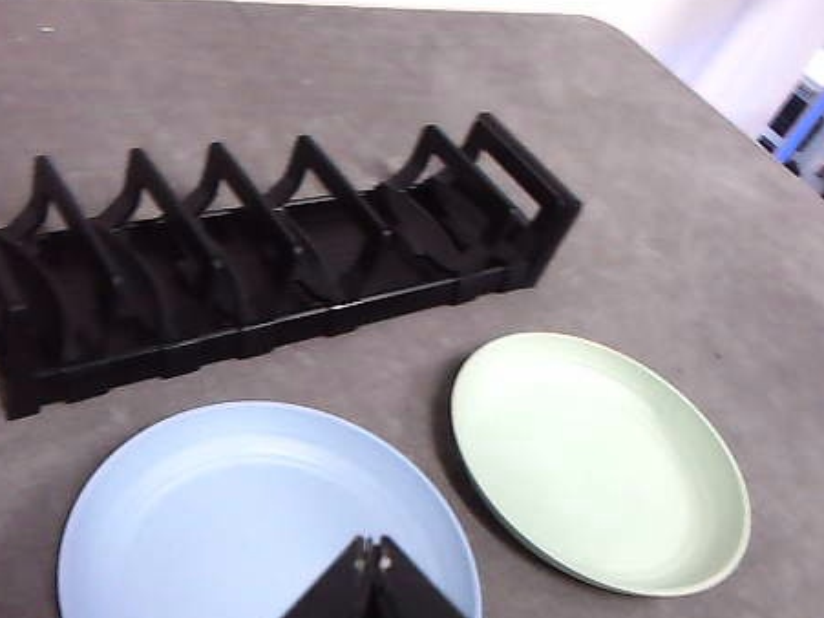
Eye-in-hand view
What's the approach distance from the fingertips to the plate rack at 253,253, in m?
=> 0.411 meters
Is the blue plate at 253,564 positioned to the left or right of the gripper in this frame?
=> left
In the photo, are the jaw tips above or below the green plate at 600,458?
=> below
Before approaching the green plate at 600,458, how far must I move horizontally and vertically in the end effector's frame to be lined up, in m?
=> 0.149 meters right and 0.154 meters down
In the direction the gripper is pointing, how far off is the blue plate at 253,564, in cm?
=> 24.5 centimeters
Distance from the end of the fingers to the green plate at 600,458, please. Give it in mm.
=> 435 millimeters
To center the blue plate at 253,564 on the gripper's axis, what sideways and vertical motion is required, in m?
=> 0.060 meters left and 0.152 meters down
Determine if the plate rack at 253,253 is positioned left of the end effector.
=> yes
